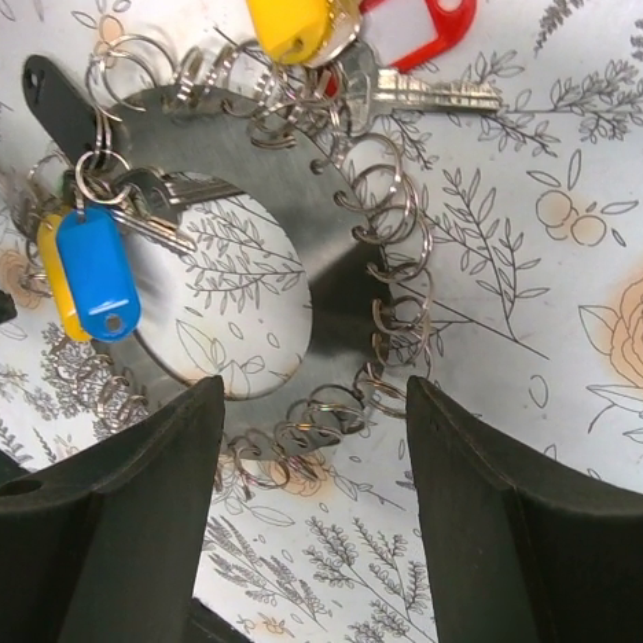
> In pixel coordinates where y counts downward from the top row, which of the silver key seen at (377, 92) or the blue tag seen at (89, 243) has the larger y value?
the blue tag
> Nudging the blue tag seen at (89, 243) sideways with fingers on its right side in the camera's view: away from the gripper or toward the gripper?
away from the gripper
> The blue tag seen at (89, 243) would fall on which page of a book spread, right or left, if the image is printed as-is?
left
